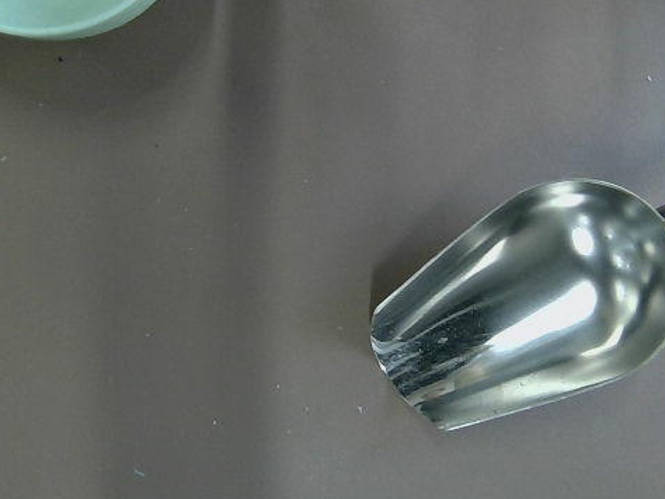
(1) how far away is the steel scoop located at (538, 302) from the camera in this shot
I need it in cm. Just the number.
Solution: 30.8
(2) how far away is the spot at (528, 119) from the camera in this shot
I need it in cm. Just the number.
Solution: 32.8
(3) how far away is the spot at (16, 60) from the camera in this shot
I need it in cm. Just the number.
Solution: 33.1
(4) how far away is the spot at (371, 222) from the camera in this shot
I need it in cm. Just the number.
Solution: 33.2
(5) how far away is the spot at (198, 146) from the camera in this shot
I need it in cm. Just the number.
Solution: 33.2
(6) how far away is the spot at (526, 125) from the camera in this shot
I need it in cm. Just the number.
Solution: 32.8
